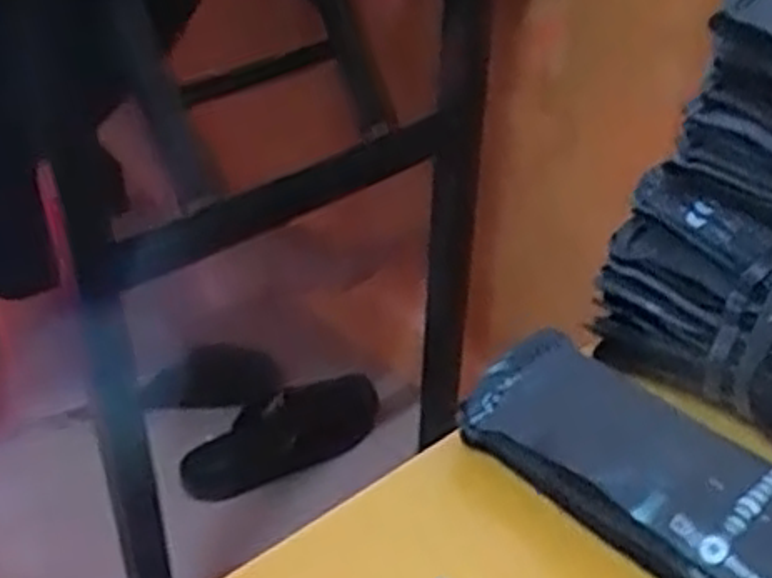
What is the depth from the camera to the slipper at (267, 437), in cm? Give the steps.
Edges: (179, 474), (378, 396)
Physical size parallel to the image plane ≈ 26.4 cm
Apparent size = sqrt((378 - 179)^2 + (474 - 396)^2) = 214 px
Focal length ≈ 1000 px
Depth = focal length * physical size / apparent size = 1000 * 26.4 / 214 = 123.4 cm
